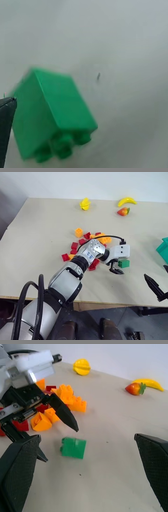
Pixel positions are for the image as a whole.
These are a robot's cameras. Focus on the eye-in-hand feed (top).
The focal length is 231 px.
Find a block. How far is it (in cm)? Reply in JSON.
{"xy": [54, 115], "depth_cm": 12.2}
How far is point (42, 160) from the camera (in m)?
0.132
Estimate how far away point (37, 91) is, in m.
0.133
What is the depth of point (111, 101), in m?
0.150
